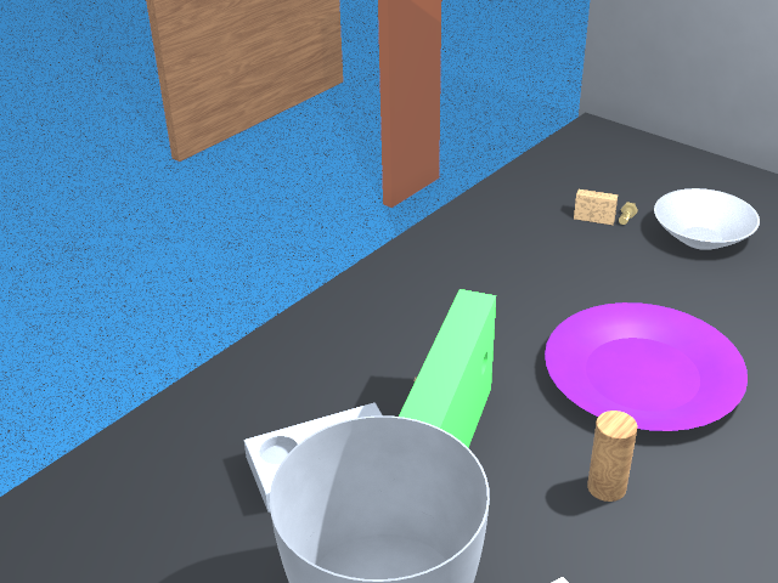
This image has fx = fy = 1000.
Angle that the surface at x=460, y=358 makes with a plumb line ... 89 deg
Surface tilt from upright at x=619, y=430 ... 90 deg
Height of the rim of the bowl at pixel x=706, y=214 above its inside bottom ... 35 millimeters
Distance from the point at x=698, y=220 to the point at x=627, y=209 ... 92 millimeters
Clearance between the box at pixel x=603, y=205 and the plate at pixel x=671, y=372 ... 198 millimeters
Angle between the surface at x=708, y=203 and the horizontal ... 45 deg
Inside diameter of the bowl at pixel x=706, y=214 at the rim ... 124 millimeters
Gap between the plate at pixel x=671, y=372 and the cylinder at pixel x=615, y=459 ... 50 millimeters
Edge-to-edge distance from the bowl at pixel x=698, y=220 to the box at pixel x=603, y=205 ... 49 millimeters
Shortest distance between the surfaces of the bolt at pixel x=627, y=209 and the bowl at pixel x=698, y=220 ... 36 millimeters
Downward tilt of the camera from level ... 36 deg
